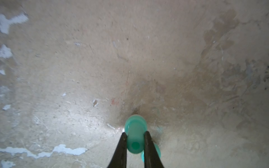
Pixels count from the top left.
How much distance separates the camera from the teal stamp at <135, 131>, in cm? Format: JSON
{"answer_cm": 9.2}
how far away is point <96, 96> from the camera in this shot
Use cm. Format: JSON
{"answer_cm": 12.1}
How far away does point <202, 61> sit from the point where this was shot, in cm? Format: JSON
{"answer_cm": 13.3}
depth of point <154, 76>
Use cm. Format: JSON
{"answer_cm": 12.7}
